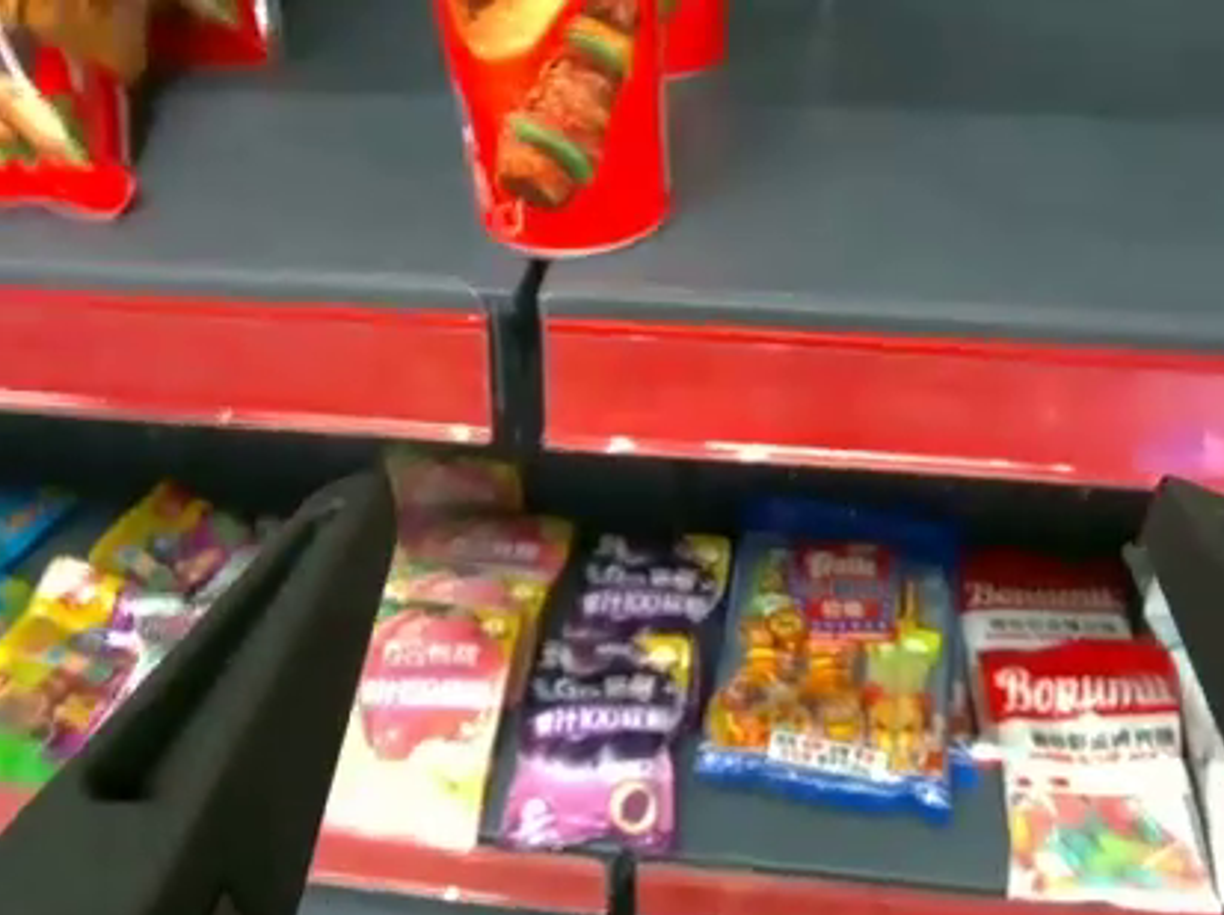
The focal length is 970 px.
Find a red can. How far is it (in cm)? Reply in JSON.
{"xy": [558, 69], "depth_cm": 25.8}
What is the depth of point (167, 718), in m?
0.084
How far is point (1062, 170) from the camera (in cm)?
33.6
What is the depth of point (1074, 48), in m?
0.406
